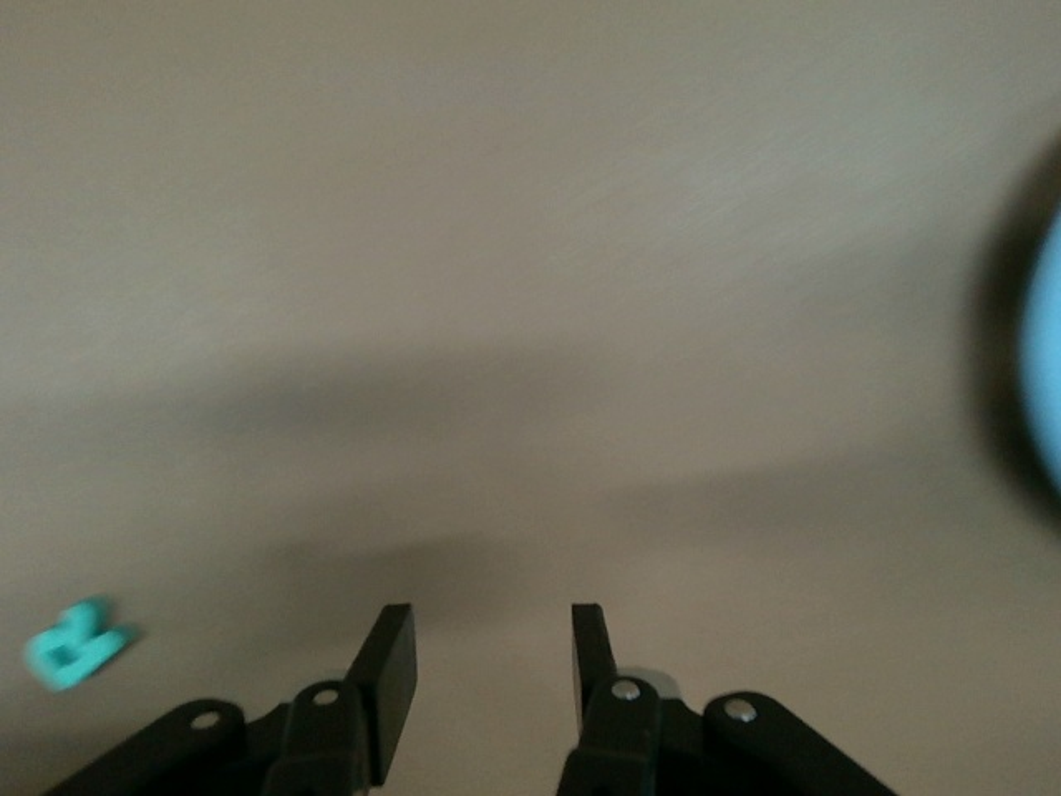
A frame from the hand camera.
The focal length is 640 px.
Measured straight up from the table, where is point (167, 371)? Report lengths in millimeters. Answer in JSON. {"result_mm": 0}
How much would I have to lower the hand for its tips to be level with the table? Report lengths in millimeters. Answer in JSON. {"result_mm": 93}
